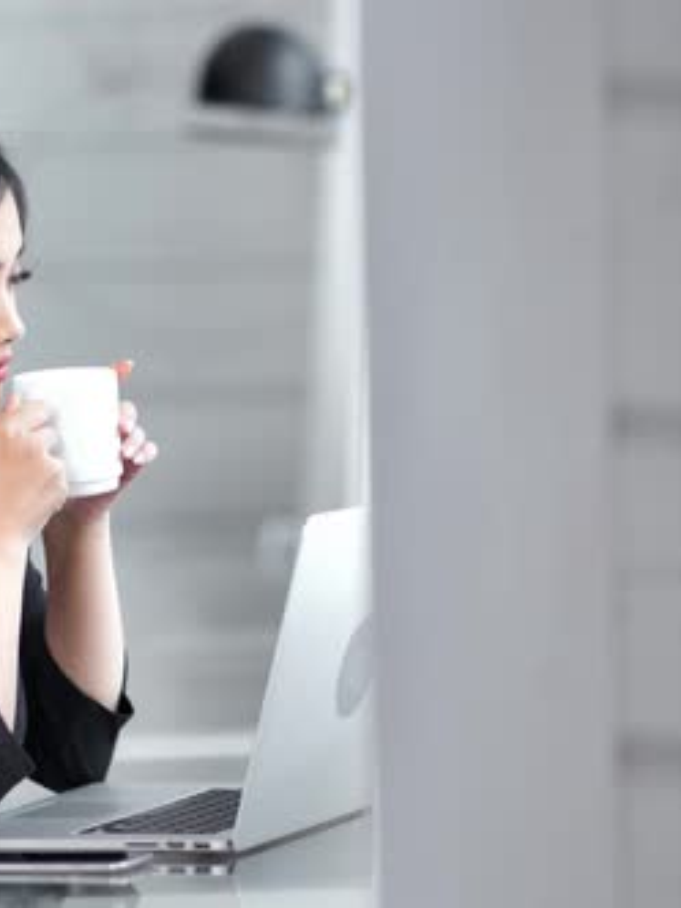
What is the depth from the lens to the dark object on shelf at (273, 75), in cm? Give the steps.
Opposite edges: (200, 68), (350, 86)
Real span across the view ≈ 18.2 cm
Apparent span = √((350 - 200)² + (86 - 68)²) = 151 px
Focal length ≈ 4410 px
Depth = focal length × real span / apparent span = 4410 × 18.2 / 151 = 531.5 cm
